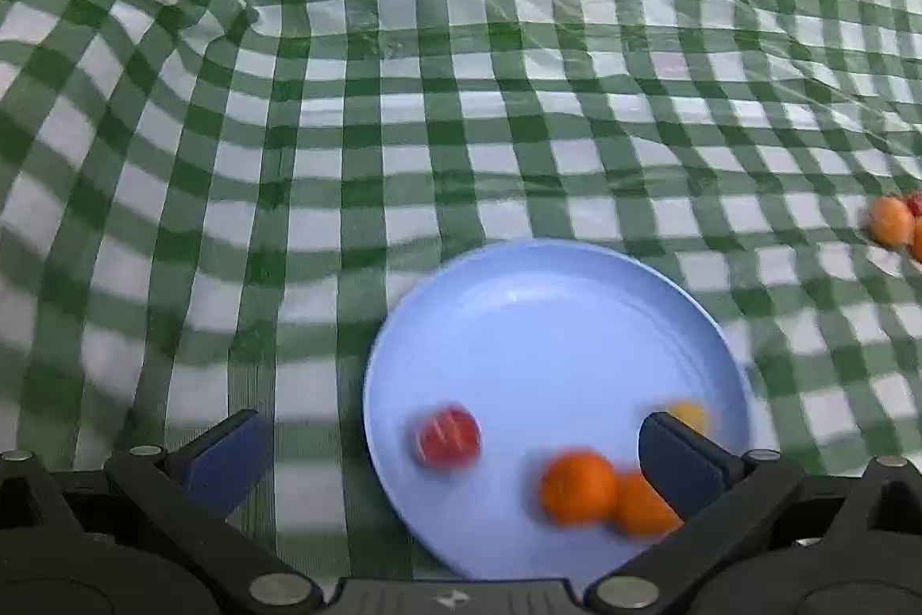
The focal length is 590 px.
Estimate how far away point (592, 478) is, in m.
0.248
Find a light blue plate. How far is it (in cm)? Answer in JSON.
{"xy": [561, 344], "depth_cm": 32.2}
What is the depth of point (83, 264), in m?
0.257
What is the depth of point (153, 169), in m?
0.329
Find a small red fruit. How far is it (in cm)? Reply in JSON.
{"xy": [445, 444], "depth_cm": 26.5}
